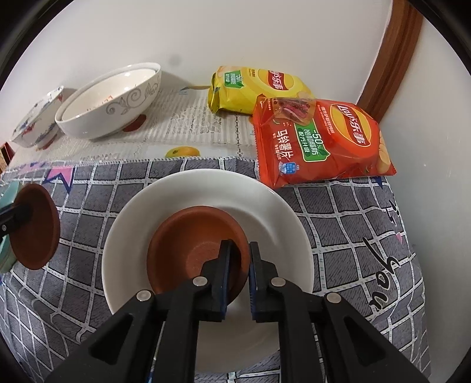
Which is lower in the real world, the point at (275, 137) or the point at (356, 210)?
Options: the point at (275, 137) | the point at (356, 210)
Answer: the point at (356, 210)
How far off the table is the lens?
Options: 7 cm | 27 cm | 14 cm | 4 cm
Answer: 14 cm
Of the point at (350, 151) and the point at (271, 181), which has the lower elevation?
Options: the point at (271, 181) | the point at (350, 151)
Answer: the point at (271, 181)
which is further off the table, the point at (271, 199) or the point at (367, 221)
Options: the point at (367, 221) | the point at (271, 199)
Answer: the point at (271, 199)
